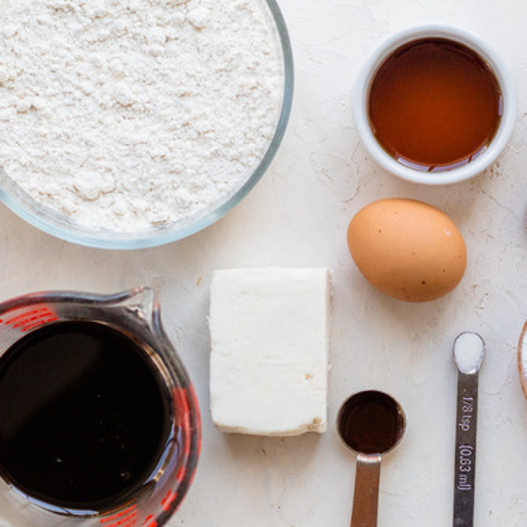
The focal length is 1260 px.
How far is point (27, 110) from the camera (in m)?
0.59
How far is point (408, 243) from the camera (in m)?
0.58
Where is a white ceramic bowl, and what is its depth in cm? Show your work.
Position in the image: (366, 93)
Edge pixels: (356, 79), (512, 131)
Span in the image = sqrt((512 - 356)^2 + (131 - 79)^2) = 164 px
Actual span: about 7.9 cm
Distance from the camera = focal length * actual span / span in the image = 1260 * 7.9 / 164 = 60.7 cm
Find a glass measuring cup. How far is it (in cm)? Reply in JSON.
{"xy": [4, 505], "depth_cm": 55.6}
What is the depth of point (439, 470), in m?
0.63
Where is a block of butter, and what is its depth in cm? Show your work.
Position in the image: (269, 351)
Edge pixels: (266, 435), (270, 268)
Span in the image = sqrt((270 - 266)^2 + (435 - 268)^2) = 167 px
Actual span: about 8.1 cm
Distance from the camera = focal length * actual span / span in the image = 1260 * 8.1 / 167 = 61.1 cm
